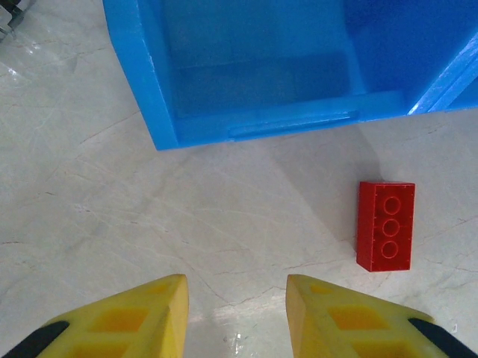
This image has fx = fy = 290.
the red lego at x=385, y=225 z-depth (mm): 209
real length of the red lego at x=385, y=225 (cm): 6.4
